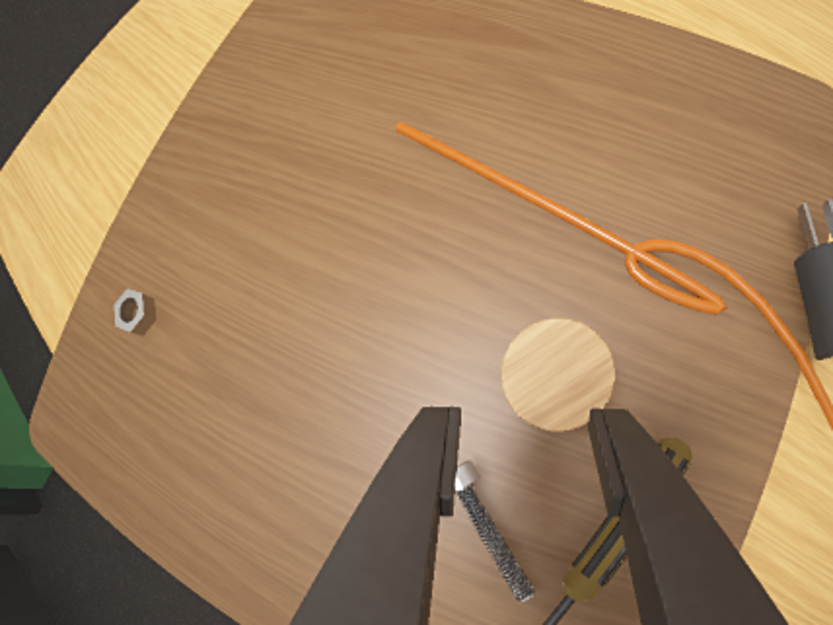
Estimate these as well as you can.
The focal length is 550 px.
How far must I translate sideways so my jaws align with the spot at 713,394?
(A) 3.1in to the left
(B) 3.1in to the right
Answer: B
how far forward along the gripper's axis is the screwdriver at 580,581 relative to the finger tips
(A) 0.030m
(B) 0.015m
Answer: A
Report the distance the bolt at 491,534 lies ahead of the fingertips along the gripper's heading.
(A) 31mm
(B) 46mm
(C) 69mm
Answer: B
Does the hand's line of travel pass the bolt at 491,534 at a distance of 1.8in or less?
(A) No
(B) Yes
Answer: A
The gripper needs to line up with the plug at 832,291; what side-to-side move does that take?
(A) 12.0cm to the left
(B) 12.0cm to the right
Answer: B
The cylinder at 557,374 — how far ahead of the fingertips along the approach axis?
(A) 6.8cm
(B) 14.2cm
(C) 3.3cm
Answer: A
